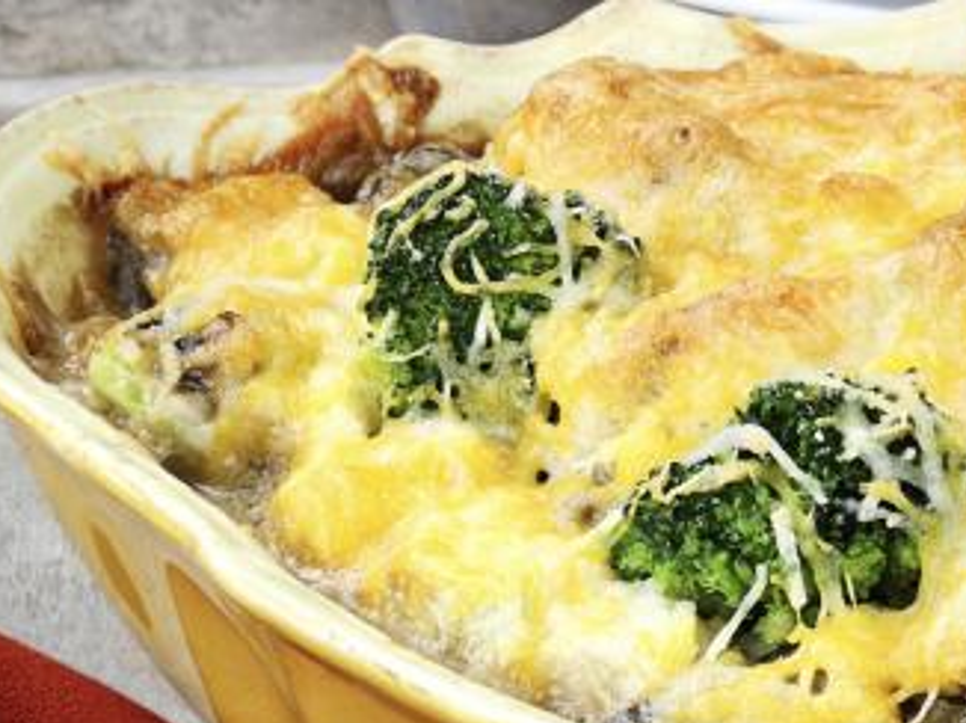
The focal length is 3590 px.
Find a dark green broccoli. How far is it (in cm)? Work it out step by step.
Position in the image: (792, 511)
Edges: (626, 579), (943, 437)
Size in the image = √((943 − 626)² + (579 − 437)²) = 347 px
True size ≈ 4.5 cm
Depth = focal length × true size / size in the image = 3590 × 4.5 / 347 = 46.6 cm
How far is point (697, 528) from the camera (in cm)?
46.5
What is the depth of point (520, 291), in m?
0.517
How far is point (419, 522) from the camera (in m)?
0.493
